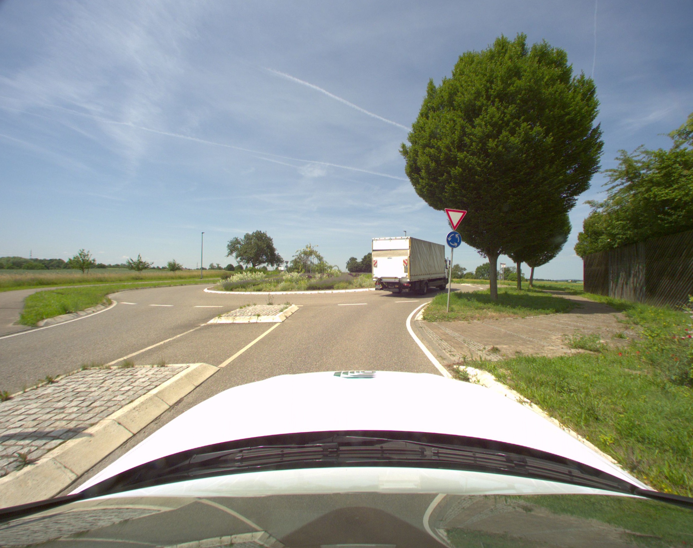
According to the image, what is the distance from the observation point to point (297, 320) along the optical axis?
27.6 ft

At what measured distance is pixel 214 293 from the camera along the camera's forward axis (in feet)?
67.6

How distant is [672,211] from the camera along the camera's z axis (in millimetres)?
10052

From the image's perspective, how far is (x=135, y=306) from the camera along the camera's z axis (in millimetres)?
12787

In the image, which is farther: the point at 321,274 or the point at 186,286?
the point at 186,286

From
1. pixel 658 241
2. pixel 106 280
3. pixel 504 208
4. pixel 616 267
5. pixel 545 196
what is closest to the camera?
pixel 545 196

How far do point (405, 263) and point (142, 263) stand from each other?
43998 mm

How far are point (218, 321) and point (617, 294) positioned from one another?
20191 millimetres

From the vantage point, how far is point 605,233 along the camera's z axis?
15.2 meters

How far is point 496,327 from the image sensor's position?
23.8 feet

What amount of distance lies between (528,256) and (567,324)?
11935mm

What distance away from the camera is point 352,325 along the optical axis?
298 inches

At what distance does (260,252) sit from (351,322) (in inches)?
2578

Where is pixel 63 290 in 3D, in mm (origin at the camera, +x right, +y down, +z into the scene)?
(-21876, 1319, 19703)

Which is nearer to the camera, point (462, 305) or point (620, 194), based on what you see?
point (462, 305)

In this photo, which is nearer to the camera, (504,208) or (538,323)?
(538,323)

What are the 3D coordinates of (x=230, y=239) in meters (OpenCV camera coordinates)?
(-30.87, -8.46, 66.36)

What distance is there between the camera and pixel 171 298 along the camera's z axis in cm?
1656

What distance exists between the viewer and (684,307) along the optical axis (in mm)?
4185

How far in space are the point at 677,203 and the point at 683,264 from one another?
2.36m

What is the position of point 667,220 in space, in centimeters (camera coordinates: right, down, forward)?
(1172, -189, 961)

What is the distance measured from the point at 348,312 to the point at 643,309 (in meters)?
10.4

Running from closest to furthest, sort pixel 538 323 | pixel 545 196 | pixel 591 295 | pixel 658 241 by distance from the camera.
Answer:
pixel 538 323 < pixel 545 196 < pixel 658 241 < pixel 591 295
